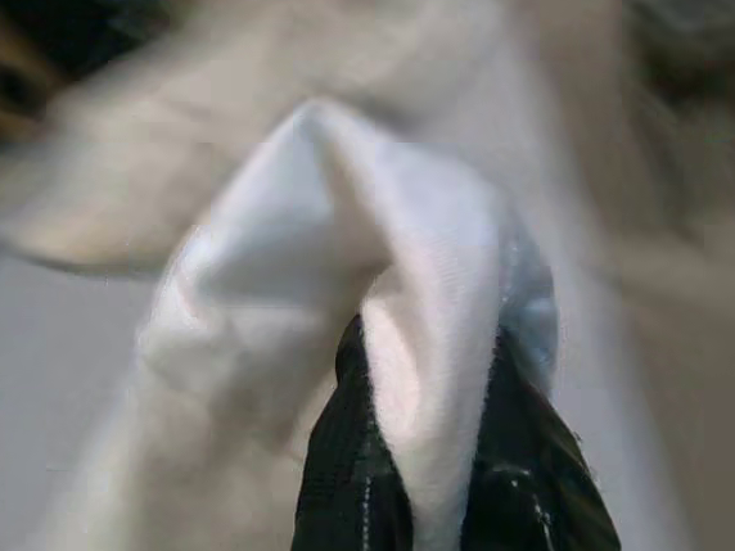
The distance from the camera to pixel (x=274, y=185) is 8.7cm.
The distance from the camera to pixel (x=368, y=364) is 6.5cm.
The distance from the camera to pixel (x=339, y=125) is 8.2cm.
The distance from the camera to pixel (x=455, y=292) is 6.3cm.
